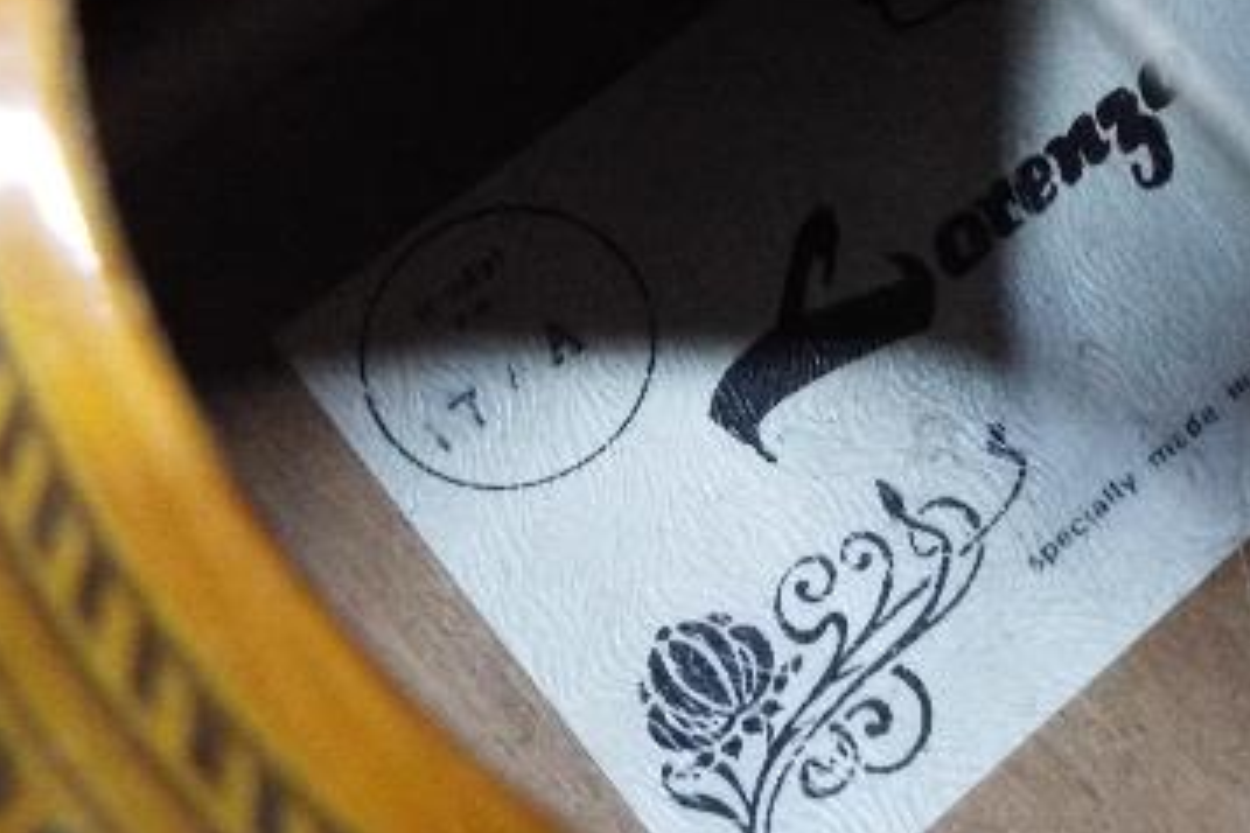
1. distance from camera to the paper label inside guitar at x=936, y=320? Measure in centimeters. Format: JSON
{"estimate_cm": 32}
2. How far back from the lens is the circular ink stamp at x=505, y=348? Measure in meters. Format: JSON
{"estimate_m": 0.32}
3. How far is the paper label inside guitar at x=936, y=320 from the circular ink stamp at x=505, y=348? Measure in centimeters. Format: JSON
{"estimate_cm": 3}
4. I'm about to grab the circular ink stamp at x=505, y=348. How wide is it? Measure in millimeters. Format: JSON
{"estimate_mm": 24}
